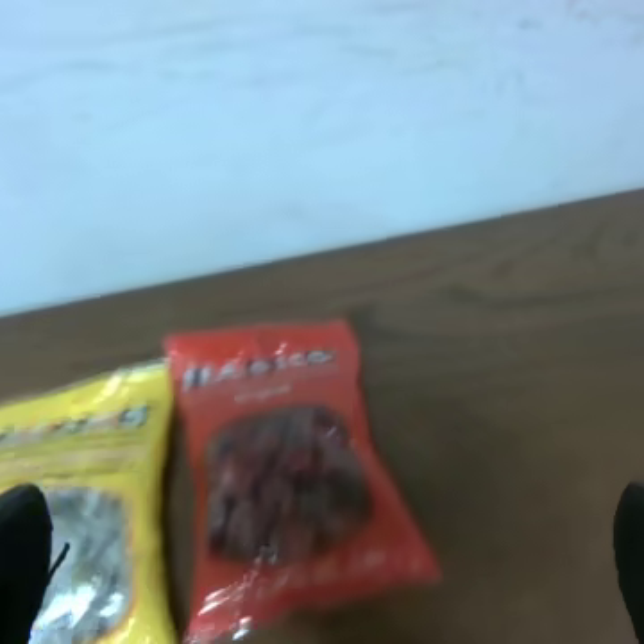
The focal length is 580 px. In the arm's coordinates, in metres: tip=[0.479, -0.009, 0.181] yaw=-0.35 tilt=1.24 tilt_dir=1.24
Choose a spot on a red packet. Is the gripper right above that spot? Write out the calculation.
Red packet: pixel (285, 467)
Going straight down, the gripper lands: below the picture
Error right in the picture: about -0.029 m
Error up in the picture: about 0.111 m
Picture right, in the arm's axes = (cos(yaw), sin(yaw)) = (cos(-0.35), sin(-0.35)) = (0.939, -0.343)
Picture up, in the arm's axes = (-sin(yaw), cos(yaw)) = (0.343, 0.939)
Move = error right * picture right + error up * picture up = -0.029 * (0.939, -0.343) + 0.111 * (0.343, 0.939) = (0.011, 0.114) m
Target = tip + move = (0.479, -0.009) + (0.011, 0.114) = (0.490, 0.105) m
Length of the move = sqrt(0.011^2 + 0.114^2) = 0.115 m
Lined up (within 0.02 m)? 0.115 >= 0.02, so no
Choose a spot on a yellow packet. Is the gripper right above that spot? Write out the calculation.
Yellow packet: pixel (79, 483)
Going straight down, the gripper lands: below the picture
Error right in the picture: about -0.128 m
Error up in the picture: about 0.103 m
Picture right, in the arm's axes = (cos(yaw), sin(yaw)) = (cos(-0.35), sin(-0.35)) = (0.939, -0.343)
Picture up, in the arm's axes = (-sin(yaw), cos(yaw)) = (0.343, 0.939)
Move = error right * picture right + error up * picture up = -0.128 * (0.939, -0.343) + 0.103 * (0.343, 0.939) = (-0.085, 0.141) m
Target = tip + move = (0.479, -0.009) + (-0.085, 0.141) = (0.394, 0.132) m
Length of the move = sqrt((-0.085)^2 + 0.141^2) = 0.165 m
Lined up (within 0.02 m)? 0.165 >= 0.02, so no
